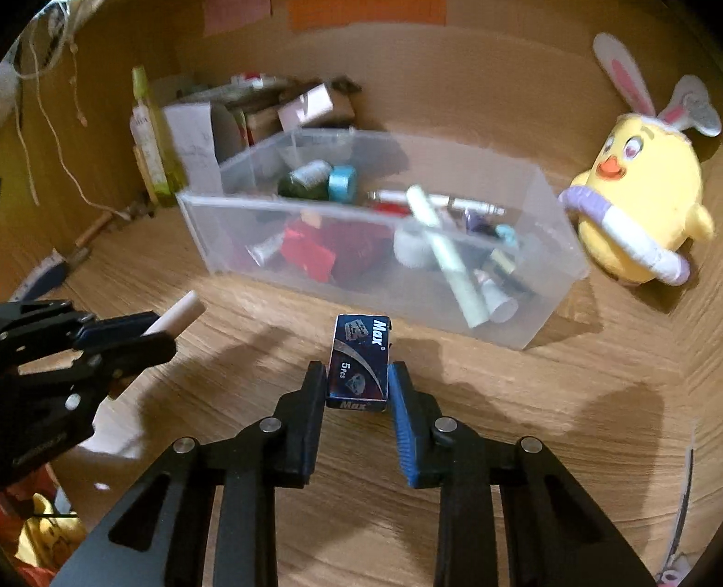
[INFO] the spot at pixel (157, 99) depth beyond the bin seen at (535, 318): 129 mm
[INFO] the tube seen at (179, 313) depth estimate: 133 mm
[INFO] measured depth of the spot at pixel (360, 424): 138 mm
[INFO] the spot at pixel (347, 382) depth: 120 mm
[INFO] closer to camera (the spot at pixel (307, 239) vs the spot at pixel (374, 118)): the spot at pixel (307, 239)
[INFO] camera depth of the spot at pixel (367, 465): 122 mm
